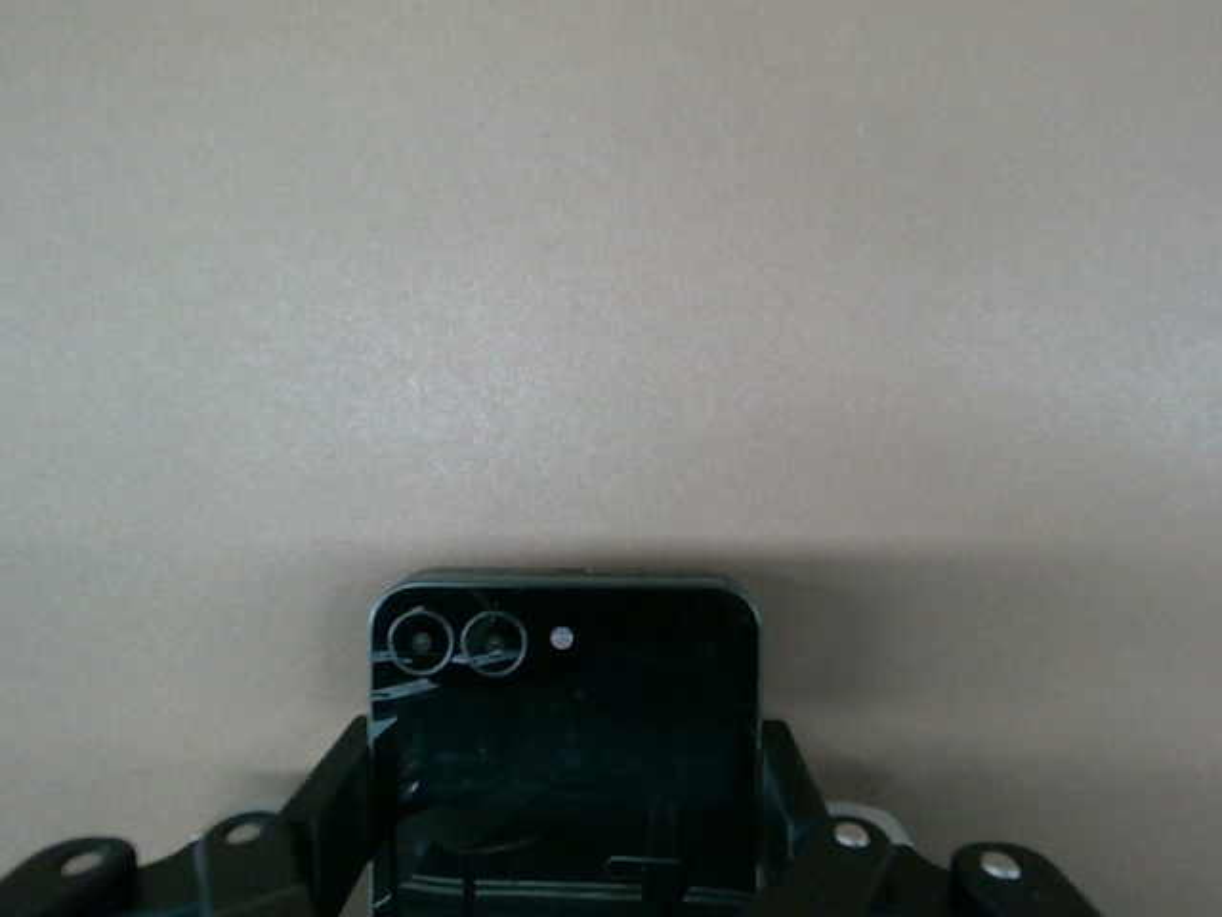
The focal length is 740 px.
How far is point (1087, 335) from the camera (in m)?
0.155
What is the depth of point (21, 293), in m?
0.148
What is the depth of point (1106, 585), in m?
0.155
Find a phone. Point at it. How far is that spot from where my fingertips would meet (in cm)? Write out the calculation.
Where the fingertips would meet: at (570, 746), depth ≈ 16.4 cm
Phone: at (566, 717), depth ≈ 13.2 cm
Ahead = object depth - fingertip depth = 13.2 - 16.4 = -3.2 cm
Right of the fingertips ≈ 0.1 cm
Down from the fingertips ≈ -1.8 cm
Distance = √(ahead² + right² + down²) = √((-3.2)² + 0.1² + (-1.8)²) = 3.7 cm
